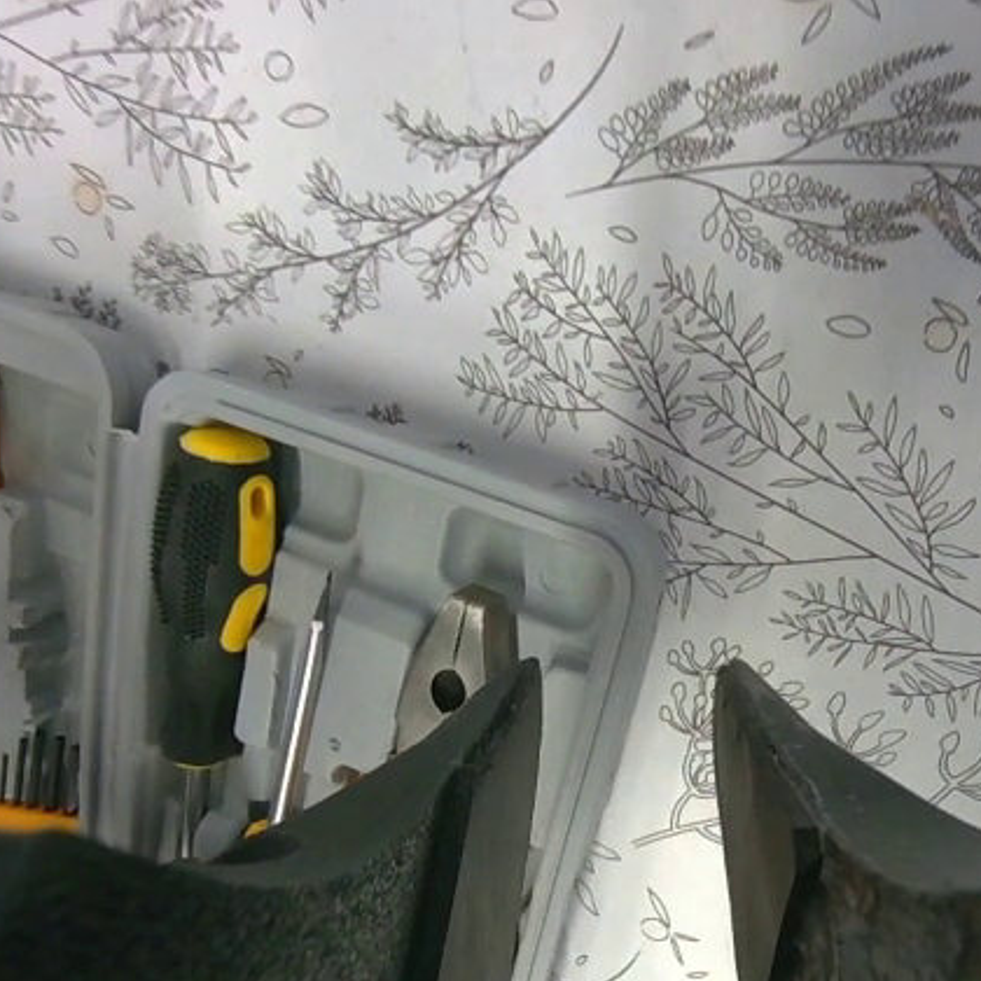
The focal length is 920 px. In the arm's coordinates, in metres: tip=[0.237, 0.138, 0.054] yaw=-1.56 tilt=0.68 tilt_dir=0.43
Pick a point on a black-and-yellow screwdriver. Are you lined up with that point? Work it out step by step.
Black-and-yellow screwdriver: pixel (213, 552)
Going straight down, the gripper lands at: (700, 600)
Offset right in the picture ≈ -0.103 m
Offset up in the picture ≈ 0.009 m
Picture right, in the arm's axes = (cos(yaw), sin(yaw)) = (cos(-1.56), sin(-1.56)) = (0.011, -1.000)
Picture up, in the arm's axes = (-sin(yaw), cos(yaw)) = (1.000, 0.011)
Move = offset right × picture right + offset up × picture up = -0.103 × (0.011, -1.000) + 0.009 × (1.000, 0.011) = (0.008, 0.103) m
New position = tip + move = (0.237, 0.138) + (0.008, 0.103) = (0.245, 0.241) m
Length of the move = √(0.008² + 0.103²) = 0.103 m
Lined up (within 0.02 m)? 0.103 ≥ 0.02, so no
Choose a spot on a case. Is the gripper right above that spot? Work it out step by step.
Case: pixel (17, 634)
Going straight down, the gripper lands at: (700, 600)
Offset right in the picture ≈ -0.179 m
Offset up in the picture ≈ -0.021 m
Picture right, in the arm's axes = (cos(yaw), sin(yaw)) = (cos(-1.56), sin(-1.56)) = (0.011, -1.000)
Picture up, in the arm's axes = (-sin(yaw), cos(yaw)) = (1.000, 0.011)
Move = offset right × picture right + offset up × picture up = -0.179 × (0.011, -1.000) + (-0.021) × (1.000, 0.011) = (-0.023, 0.179) m
New position = tip + move = (0.237, 0.138) + (-0.023, 0.179) = (0.214, 0.317) m
Length of the move = √((-0.023)² + 0.179²) = 0.180 m
Lined up (within 0.02 m)? 0.180 ≥ 0.02, so no
